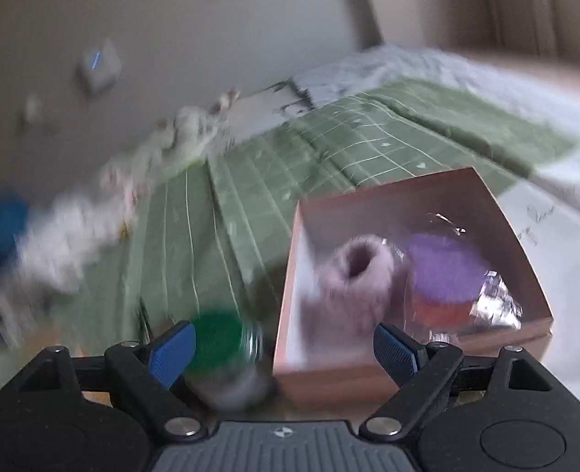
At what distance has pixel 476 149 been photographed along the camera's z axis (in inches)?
16.94

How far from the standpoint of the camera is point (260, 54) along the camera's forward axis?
1.263m

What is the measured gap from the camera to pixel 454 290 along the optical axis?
222 millimetres

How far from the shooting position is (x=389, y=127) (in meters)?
0.562

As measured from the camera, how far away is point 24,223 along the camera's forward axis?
1133 mm

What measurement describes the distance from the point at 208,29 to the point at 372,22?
69.8 centimetres

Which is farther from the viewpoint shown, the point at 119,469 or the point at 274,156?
the point at 274,156

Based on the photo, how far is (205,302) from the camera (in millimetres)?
382

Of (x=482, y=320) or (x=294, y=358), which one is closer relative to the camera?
(x=482, y=320)

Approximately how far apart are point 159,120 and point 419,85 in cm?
105.6

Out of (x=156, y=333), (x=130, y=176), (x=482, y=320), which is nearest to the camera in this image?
(x=482, y=320)

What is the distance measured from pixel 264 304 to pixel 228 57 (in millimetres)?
1218

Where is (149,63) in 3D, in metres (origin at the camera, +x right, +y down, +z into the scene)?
(-0.563, -0.703, 1.176)

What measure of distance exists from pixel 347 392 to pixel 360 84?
83.0cm

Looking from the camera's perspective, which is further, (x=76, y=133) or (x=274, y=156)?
(x=76, y=133)

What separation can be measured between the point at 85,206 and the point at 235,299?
0.523m

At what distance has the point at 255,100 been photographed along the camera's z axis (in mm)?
1051

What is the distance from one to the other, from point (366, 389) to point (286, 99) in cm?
88.6

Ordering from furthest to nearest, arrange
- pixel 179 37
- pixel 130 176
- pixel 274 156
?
pixel 179 37
pixel 130 176
pixel 274 156

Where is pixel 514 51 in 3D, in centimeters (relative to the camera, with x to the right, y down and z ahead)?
(106.4, -87.3, 117.5)

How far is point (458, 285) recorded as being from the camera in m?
0.225

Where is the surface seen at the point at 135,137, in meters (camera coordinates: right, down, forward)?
(-0.660, -0.428, 1.320)

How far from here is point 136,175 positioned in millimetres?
769
